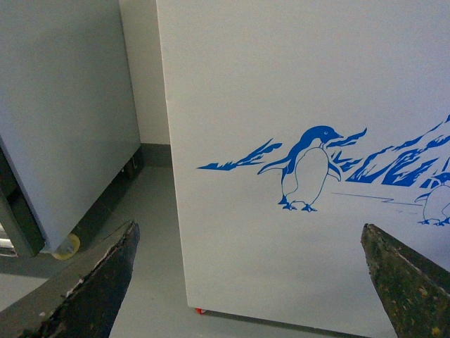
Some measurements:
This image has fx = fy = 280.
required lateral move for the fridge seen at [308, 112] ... right
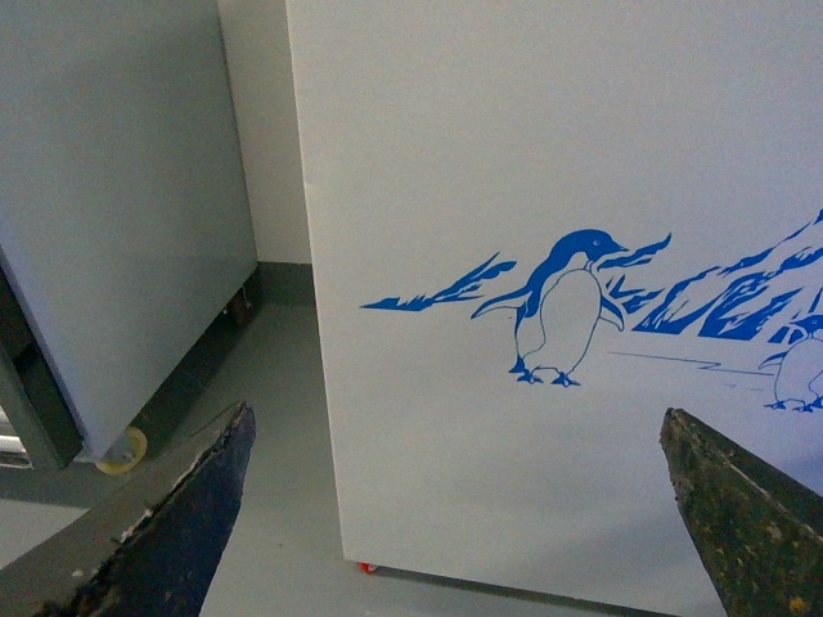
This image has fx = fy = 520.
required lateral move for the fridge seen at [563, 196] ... right
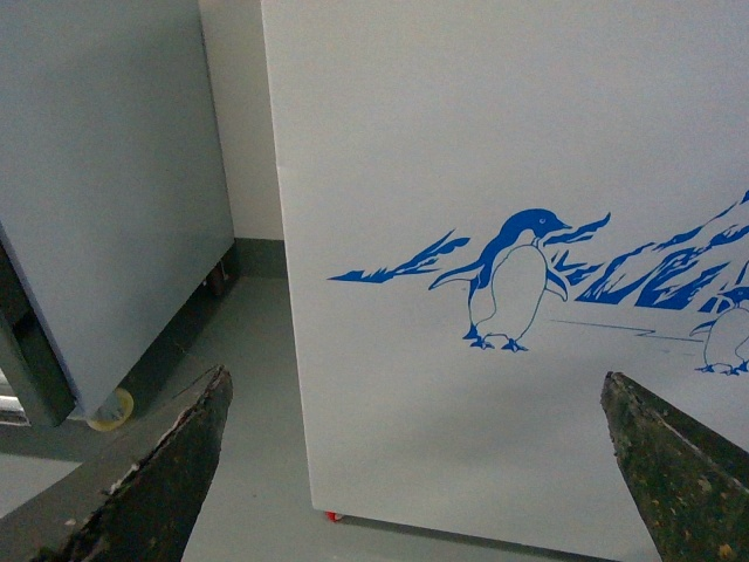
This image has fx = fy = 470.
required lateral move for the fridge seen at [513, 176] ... right
